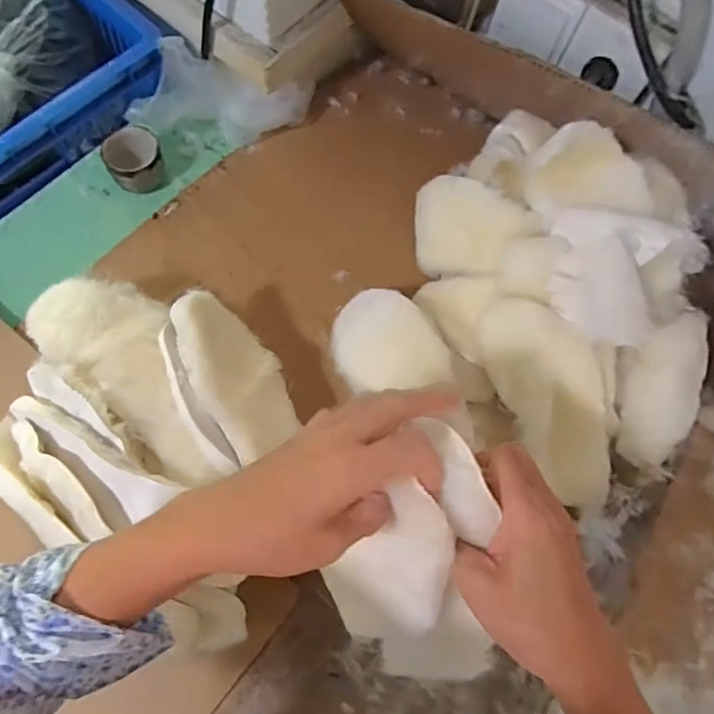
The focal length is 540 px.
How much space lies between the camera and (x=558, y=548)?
11.13 inches

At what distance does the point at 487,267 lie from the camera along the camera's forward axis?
54.7 centimetres

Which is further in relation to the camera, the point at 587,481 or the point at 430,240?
the point at 430,240

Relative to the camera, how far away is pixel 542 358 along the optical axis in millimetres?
471

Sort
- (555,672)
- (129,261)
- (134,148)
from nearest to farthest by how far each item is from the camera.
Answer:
(555,672)
(129,261)
(134,148)

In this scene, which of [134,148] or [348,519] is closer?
[348,519]

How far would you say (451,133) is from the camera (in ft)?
2.256

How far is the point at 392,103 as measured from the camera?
70.6 cm

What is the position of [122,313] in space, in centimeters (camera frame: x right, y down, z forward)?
(-20.5, -3.7, 45.4)

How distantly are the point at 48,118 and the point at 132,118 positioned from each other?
0.294 feet

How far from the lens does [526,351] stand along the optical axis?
47.4cm

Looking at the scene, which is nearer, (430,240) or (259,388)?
(259,388)

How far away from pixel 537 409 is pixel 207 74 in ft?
1.683

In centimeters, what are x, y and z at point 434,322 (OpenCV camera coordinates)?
(7.0, -3.1, 51.1)

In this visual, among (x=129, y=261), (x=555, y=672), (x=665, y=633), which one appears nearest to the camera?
(x=555, y=672)

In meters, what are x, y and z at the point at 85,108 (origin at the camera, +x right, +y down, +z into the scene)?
(-0.319, -0.289, 0.617)

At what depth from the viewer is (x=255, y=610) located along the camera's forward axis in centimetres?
46.5

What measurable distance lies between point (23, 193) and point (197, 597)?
52.0 centimetres

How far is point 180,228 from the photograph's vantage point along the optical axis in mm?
594

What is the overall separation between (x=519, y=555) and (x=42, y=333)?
16.08 inches

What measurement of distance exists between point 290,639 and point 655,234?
457 millimetres

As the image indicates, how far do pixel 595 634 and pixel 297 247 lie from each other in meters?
0.447

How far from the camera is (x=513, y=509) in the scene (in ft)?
0.947
